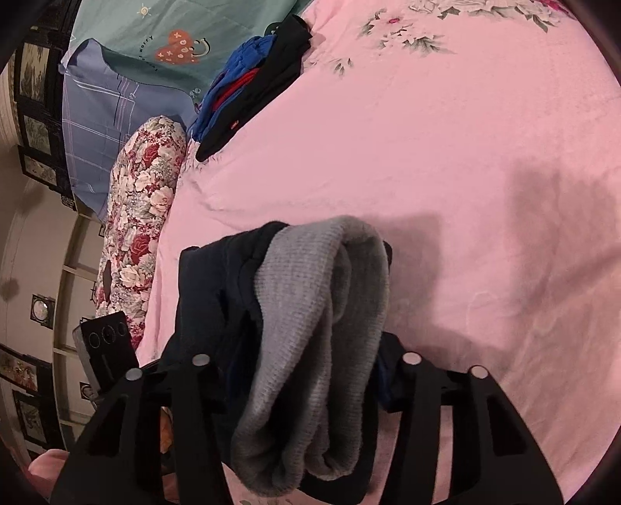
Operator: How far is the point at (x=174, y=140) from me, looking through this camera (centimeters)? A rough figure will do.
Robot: About 59 cm.
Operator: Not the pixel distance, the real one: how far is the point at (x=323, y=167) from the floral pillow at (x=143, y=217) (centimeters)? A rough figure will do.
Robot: About 57 cm.
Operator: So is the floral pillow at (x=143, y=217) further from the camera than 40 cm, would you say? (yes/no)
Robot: Yes.
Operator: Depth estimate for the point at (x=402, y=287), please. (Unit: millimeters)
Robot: About 117 mm.
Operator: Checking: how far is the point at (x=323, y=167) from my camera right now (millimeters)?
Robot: About 194 mm.
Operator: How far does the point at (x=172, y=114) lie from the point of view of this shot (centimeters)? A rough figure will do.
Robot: About 59 cm.
